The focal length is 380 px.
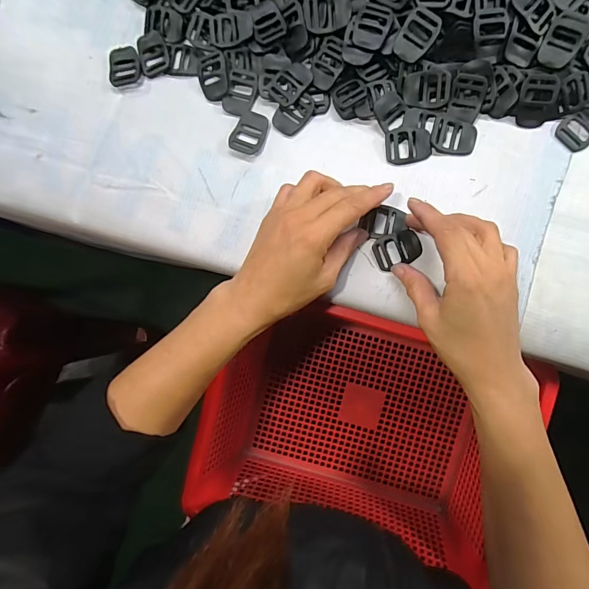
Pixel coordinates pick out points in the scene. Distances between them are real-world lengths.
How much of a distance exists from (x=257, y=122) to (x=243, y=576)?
32.8 centimetres

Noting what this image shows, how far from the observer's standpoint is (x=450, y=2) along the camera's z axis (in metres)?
0.29

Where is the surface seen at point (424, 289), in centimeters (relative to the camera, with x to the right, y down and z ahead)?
(9.9, -0.4, 27.6)

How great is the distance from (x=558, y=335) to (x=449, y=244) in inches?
5.15

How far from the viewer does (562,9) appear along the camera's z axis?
10.94 inches

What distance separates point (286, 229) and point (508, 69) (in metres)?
0.23

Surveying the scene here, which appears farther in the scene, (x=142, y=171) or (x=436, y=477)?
(x=436, y=477)

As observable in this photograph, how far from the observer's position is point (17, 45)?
398 mm

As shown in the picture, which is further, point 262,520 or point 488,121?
point 488,121

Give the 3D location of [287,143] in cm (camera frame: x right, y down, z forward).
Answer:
(-0.4, -13.4, 33.8)

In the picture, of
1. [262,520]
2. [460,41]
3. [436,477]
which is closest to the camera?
[262,520]

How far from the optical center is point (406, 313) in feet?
1.00

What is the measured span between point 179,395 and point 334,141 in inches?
9.61

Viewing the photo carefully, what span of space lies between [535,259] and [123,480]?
1.157ft

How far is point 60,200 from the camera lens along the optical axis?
0.37 metres

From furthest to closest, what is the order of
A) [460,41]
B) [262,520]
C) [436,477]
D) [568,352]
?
[436,477] → [460,41] → [568,352] → [262,520]

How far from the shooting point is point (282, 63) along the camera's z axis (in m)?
0.34

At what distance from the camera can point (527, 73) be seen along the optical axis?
11.39 inches

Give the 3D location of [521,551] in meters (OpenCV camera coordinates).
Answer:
(0.154, 0.173, 0.240)

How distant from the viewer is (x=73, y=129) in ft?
1.24

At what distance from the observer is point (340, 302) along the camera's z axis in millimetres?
317

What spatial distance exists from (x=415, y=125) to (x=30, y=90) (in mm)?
365
